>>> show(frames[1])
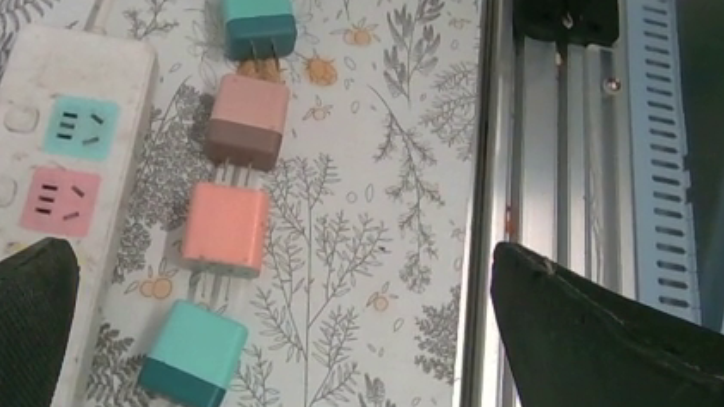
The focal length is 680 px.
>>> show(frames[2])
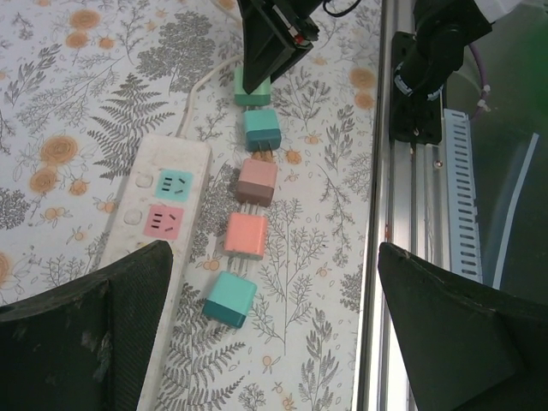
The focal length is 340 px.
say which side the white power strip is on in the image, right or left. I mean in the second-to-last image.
left
